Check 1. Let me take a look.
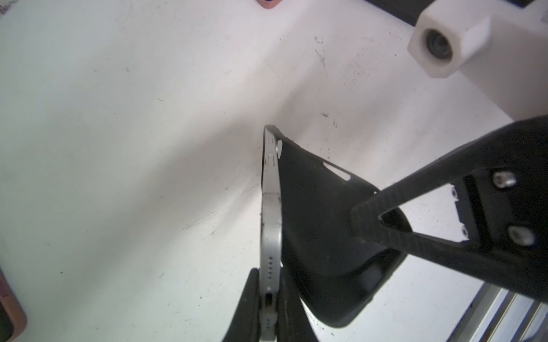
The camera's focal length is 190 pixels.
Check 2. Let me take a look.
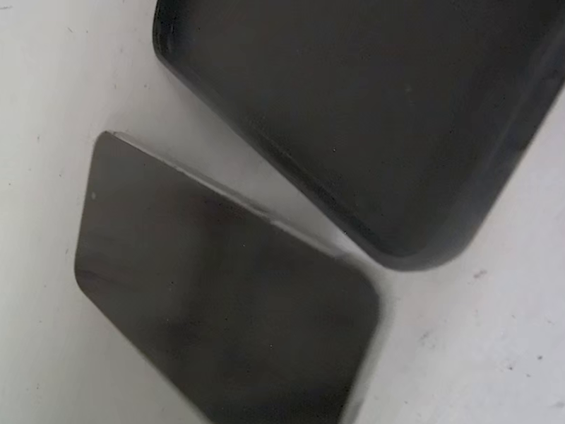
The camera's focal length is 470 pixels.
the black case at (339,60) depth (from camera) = 12 centimeters
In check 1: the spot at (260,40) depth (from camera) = 27 centimeters
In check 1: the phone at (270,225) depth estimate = 7 centimeters
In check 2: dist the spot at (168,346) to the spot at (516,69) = 16 centimeters
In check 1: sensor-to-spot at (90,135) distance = 25 centimeters
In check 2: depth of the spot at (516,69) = 9 centimeters
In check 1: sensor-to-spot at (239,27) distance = 27 centimeters
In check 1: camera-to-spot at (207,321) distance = 23 centimeters
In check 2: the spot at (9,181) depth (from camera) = 24 centimeters
